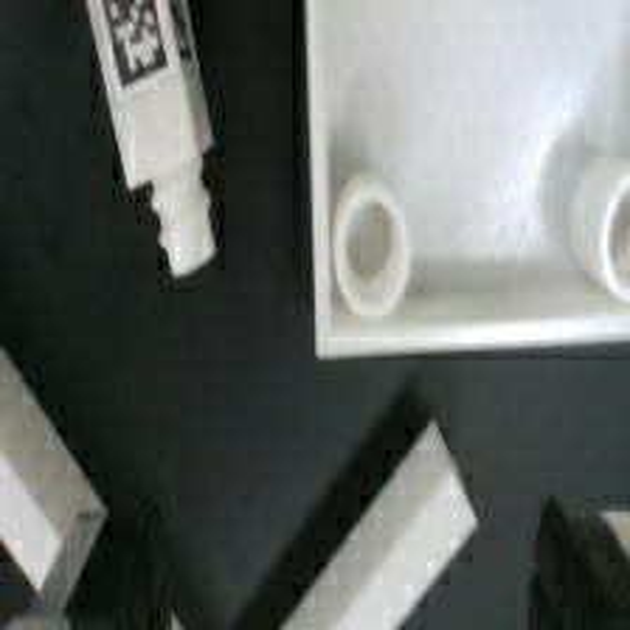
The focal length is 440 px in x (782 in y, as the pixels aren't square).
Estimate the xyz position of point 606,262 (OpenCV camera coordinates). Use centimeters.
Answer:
(12.9, -1.2, 20.0)

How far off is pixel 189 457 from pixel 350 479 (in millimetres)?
87

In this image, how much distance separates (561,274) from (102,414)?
239 millimetres

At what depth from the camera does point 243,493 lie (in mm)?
244

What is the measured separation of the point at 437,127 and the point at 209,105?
109mm

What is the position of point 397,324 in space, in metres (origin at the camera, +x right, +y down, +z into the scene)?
(0.035, 0.004, 0.200)

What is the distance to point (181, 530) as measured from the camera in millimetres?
246

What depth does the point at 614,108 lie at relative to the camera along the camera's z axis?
0.700 ft

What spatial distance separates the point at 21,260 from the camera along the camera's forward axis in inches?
8.66

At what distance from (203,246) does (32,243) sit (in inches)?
3.50

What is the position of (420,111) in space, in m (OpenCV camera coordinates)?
(0.048, -0.053, 0.211)

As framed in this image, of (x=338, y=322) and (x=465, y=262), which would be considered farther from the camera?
(x=465, y=262)

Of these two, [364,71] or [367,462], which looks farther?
[367,462]

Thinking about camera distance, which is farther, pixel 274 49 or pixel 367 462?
pixel 367 462

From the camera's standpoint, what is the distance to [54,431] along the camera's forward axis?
22.9 centimetres

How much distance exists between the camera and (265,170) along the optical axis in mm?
216

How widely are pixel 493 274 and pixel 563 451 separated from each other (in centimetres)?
7.3

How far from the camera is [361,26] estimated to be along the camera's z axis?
0.205 meters

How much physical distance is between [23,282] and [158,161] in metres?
0.091

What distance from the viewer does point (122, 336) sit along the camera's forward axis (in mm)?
228

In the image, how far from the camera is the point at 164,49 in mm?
178
